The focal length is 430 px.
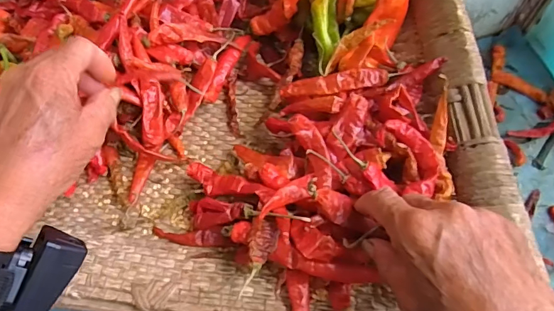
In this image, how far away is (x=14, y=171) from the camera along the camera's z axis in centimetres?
22.5

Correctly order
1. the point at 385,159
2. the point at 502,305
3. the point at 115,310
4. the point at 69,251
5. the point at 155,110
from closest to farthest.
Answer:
the point at 502,305 < the point at 69,251 < the point at 115,310 < the point at 385,159 < the point at 155,110

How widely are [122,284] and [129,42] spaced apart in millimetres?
208

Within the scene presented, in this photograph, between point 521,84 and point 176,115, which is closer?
point 176,115

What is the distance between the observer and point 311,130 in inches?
13.66

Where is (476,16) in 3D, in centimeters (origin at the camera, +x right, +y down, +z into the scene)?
(42.3, -29.8, 95.1)

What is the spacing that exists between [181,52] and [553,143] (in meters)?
0.818

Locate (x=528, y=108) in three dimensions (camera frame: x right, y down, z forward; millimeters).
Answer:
(523, -101, 953)

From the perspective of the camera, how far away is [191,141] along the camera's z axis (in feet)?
1.361

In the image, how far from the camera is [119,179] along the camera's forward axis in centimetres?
38.0

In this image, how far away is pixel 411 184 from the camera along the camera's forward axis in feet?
1.113

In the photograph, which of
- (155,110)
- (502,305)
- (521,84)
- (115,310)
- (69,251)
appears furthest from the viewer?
(521,84)

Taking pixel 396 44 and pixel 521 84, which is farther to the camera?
pixel 521 84

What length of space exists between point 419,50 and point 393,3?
0.051m

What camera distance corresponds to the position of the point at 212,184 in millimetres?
364

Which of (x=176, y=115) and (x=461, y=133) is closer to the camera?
(x=461, y=133)

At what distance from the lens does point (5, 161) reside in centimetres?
22.6

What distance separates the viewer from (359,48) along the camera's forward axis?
1.301 ft

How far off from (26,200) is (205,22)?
277 mm

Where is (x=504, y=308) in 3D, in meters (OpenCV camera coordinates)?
(0.111, 0.075, 0.228)

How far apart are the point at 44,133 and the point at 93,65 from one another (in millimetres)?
74

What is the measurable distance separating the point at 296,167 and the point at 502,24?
0.859m

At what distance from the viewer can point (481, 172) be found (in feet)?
1.122
